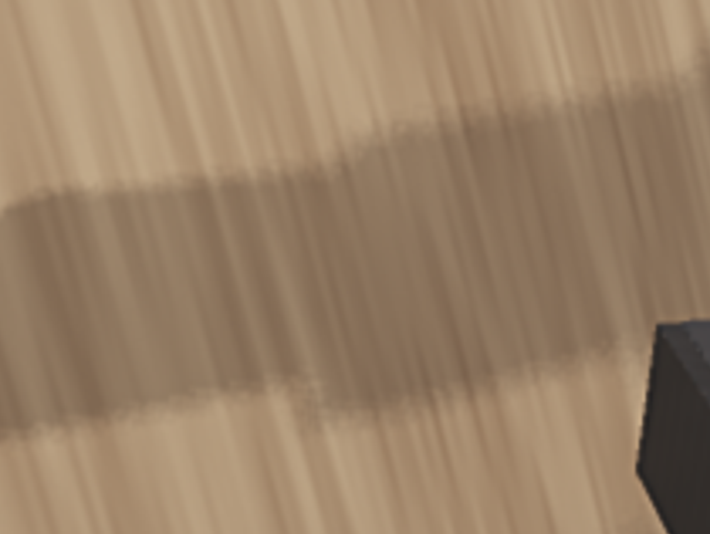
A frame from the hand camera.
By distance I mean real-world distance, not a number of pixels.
As the crow flies, the point at 566,326 to the point at 349,383 is 33 mm.
When the point at 143,451 and the point at 566,326 are compared by camera distance, the farther is the point at 566,326.
The segment joining the point at 143,451 and the point at 170,180 has a length of 31 mm.
